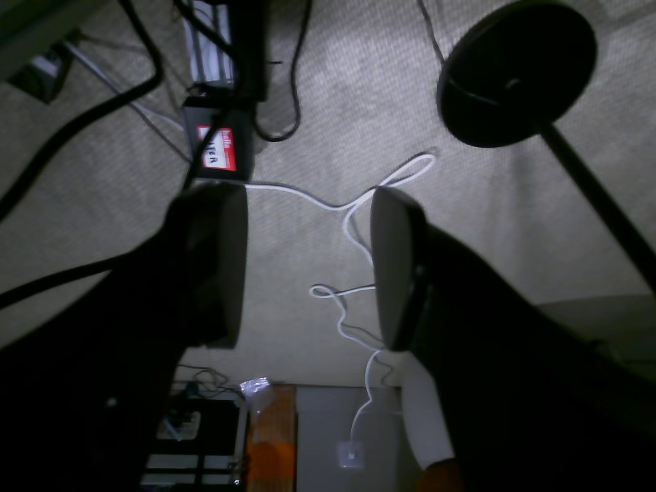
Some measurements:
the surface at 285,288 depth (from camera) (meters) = 1.01
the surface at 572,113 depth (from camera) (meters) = 0.64
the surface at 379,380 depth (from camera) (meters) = 1.47
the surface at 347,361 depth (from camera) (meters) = 1.35
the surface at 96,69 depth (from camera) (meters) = 0.56
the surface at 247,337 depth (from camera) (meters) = 1.21
